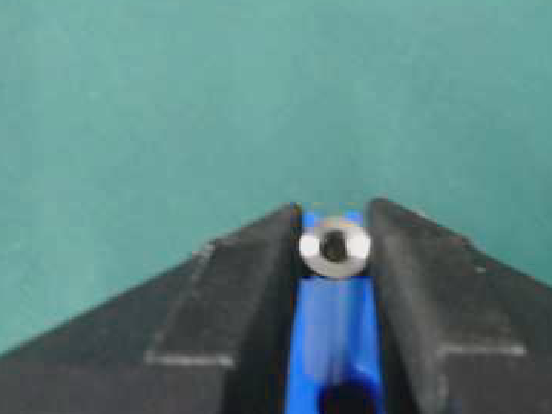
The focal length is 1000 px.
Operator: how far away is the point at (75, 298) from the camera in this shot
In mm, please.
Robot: 236 mm
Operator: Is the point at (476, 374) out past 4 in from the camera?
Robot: no
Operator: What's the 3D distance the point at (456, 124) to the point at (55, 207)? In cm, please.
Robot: 10.1 cm
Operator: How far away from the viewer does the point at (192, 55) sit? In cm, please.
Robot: 25.7 cm
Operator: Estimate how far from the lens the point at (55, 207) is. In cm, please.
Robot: 24.5 cm
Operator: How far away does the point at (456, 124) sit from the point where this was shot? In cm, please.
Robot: 24.8 cm
